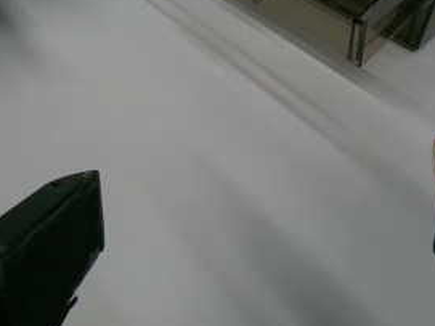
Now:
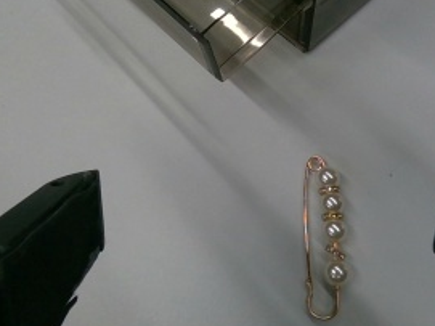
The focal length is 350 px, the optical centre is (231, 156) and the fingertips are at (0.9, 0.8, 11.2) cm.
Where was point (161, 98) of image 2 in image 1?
[283, 95]
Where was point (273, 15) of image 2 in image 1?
[396, 13]
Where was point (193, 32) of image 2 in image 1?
[349, 16]
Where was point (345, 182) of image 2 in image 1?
out of view
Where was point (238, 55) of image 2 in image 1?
[374, 42]
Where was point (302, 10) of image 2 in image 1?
[421, 8]
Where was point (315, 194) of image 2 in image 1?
out of view
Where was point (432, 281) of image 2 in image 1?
out of view
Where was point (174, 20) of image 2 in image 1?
[326, 10]
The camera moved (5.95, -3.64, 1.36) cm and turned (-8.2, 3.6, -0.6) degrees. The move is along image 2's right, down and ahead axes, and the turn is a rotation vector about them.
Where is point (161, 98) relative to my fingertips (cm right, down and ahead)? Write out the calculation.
Match in image 1: (283, 95)
Lens distortion: small
Corrected for the turn = (283, 95) rotated by (8.2, -3.6, 0.6) degrees = (263, 43)
Disparity in x = 263 - 161 = 102 px
Pixels from centre = 263 - 231 = 32 px
Depth = (focal length × move right - pixels from centre × move ahead) / disparity = (350 × 5.95 - 32 × 1.36) / 102 = (2082.5 - 43.52) / 102 = 2038.98 / 102 = 20.0 cm
Right of the camera = (x - centre x) × depth / focal length = (161 - 231) × 20.0 / 350 = -4.0 cm
Down from the camera = (y - centre y) × depth / focal length = (98 - 156) × 20.0 / 350 = -3.3 cm
From the fingertips = (right, down, depth) - fingertips = (-4.0, -3.3, 20.0) - (0.9, 0.8, 11.2) = (-4.9, -4.1, 8.8) cm
Would closing now pinch that exact spot? no
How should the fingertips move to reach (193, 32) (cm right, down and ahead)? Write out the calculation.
Match in image 1: (349, 16)
Lens distortion: small
Corrected for the turn = (349, 16) rotated by (8.2, -3.6, 0.6) degrees = (334, -41)
Disparity in x = 334 - 193 = 141 px
Pixels from centre = 334 - 231 = 103 px
Depth = (focal length × move right - pixels from centre × move ahead) / disparity = (350 × 5.95 - 103 × 1.36) / 141 = (2082.5 - 140.08) / 141 = 1942.42 / 141 = 13.8 cm
Right of the camera = (x - centre x) × depth / focal length = (193 - 231) × 13.8 / 350 = -1.5 cm
Down from the camera = (y - centre y) × depth / focal length = (32 - 156) × 13.8 / 350 = -4.9 cm
From the fingertips = (right, down, depth) - fingertips = (-1.5, -4.9, 13.8) - (0.9, 0.8, 11.2) = (-2.4, -5.7, 2.6) cm
Would closing now pinch that exact spot? no
